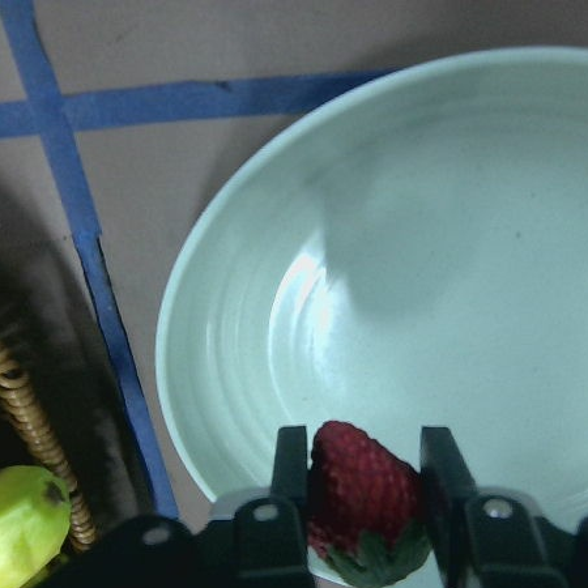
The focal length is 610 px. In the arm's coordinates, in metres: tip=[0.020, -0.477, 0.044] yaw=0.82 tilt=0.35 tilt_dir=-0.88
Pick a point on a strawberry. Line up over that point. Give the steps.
Strawberry: pixel (366, 528)
Going straight down, the gripper lands at: (366, 460)
Offset right in the picture ~ -0.001 m
Offset up in the picture ~ 0.004 m
Picture right, in the arm's axes = (cos(yaw), sin(yaw)) = (cos(0.82), sin(0.82)) = (0.682, 0.731)
Picture up, in the arm's axes = (-sin(yaw), cos(yaw)) = (-0.731, 0.682)
Move = offset right * picture right + offset up * picture up = -0.001 * (0.682, 0.731) + 0.004 * (-0.731, 0.682) = (-0.004, 0.002) m
Goal = tip + move = (0.020, -0.477) + (-0.004, 0.002) = (0.016, -0.475) m
Distance to move = sqrt((-0.004)**2 + 0.002**2) = 0.004 m
Already lined up (within 0.02 m)? 0.004 < 0.02, so yes
